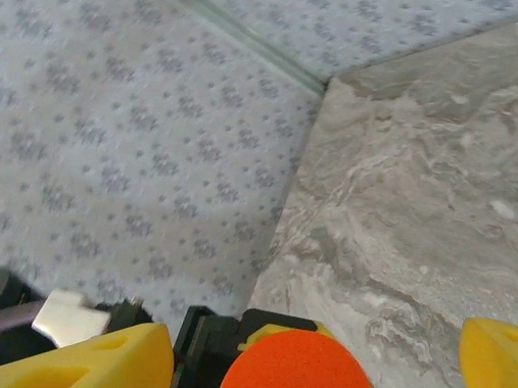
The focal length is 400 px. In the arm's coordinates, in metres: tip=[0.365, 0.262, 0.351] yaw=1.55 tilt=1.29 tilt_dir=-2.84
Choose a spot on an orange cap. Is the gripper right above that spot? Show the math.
Orange cap: pixel (294, 383)
Going straight down, the gripper lands: right of the image
Error right in the image ~ -0.030 m
Error up in the image ~ -0.001 m
Image right, in the arm's axes = (cos(yaw), sin(yaw)) = (cos(1.55), sin(1.55)) = (0.021, 1.000)
Image up, in the arm's axes = (-sin(yaw), cos(yaw)) = (-1.000, 0.021)
Move = error right * image right + error up * image up = -0.030 * (0.021, 1.000) + (-0.001) * (-1.000, 0.021) = (0.000, -0.030) m
Goal = tip + move = (0.365, 0.262) + (0.000, -0.030) = (0.365, 0.232) m
Length of the move = sqrt(0.000**2 + (-0.030)**2) = 0.030 m
Lined up (within 0.02 m)? 0.030 >= 0.02, so no
